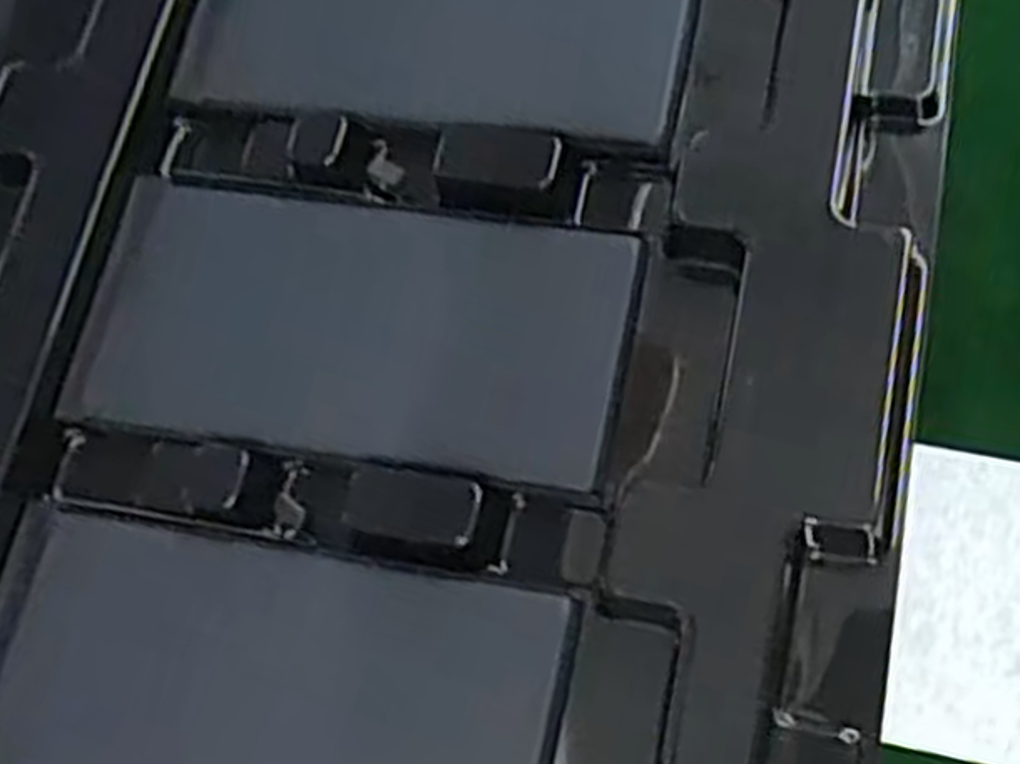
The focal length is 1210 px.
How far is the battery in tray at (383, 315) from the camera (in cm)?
19.4
